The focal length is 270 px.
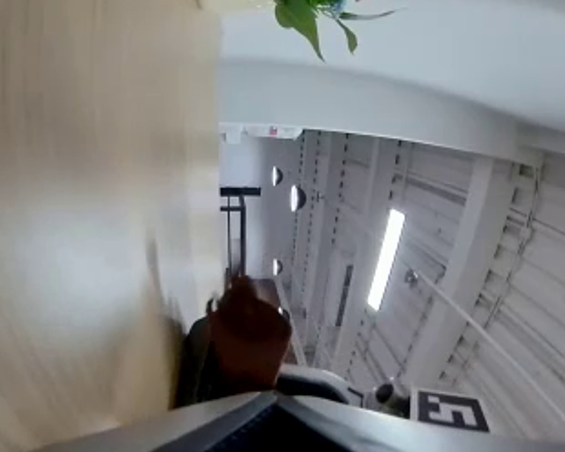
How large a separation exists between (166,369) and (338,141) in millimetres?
5134

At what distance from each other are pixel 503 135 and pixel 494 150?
116mm

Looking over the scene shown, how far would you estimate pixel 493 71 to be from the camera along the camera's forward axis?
29.75 inches

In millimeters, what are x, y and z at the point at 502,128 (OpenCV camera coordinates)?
(1361, -637, 1435)

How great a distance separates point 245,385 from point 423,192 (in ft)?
11.226

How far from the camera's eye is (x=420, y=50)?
0.729 metres

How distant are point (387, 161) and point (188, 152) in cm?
385.2

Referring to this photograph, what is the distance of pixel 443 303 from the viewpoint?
91.13 inches

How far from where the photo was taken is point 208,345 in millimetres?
188

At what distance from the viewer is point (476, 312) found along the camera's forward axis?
2236 mm

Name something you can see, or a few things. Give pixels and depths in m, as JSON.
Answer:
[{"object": "cloth", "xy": [252, 321], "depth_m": 0.184}]

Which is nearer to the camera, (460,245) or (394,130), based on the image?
(394,130)

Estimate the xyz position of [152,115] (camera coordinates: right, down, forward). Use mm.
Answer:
(-68, -60, 133)

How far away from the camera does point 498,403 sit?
1.780 metres

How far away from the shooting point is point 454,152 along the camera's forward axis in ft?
8.501

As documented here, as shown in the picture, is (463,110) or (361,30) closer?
(361,30)

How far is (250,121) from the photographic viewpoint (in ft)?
4.023

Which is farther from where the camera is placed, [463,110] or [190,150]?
[463,110]
